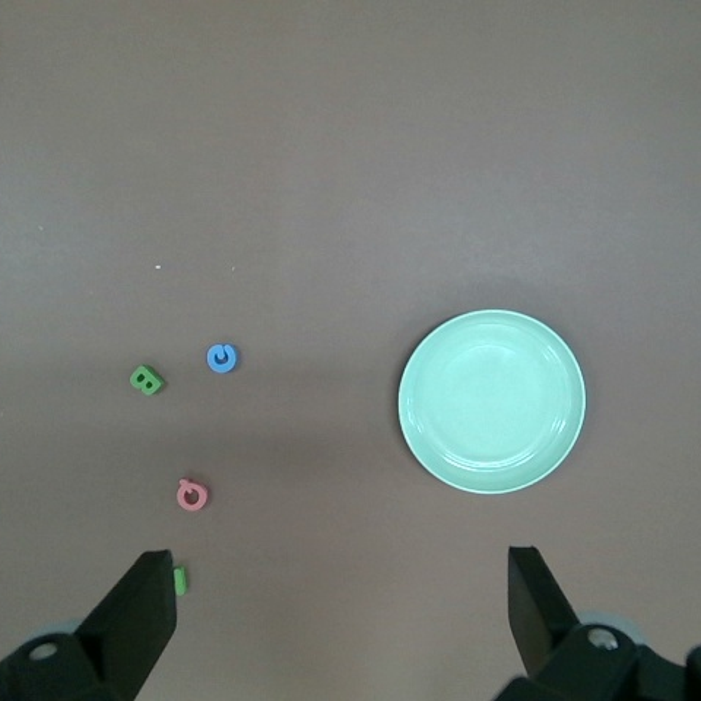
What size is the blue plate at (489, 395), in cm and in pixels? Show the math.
Actual span ≈ 19.8 cm
Edge pixels: (399, 401), (584, 401)
Apparent span = 584 - 399 = 185 px
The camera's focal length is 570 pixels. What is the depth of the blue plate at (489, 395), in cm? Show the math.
Depth = focal length × actual span / apparent span = 570 × 19.8 / 185 = 61.0 cm
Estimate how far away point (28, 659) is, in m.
0.100
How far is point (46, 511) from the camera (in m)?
0.643
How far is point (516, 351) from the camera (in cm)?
61.0
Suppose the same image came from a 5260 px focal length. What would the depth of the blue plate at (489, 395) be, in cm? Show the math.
Depth = focal length × actual span / apparent span = 5260 × 19.8 / 185 = 563.0 cm
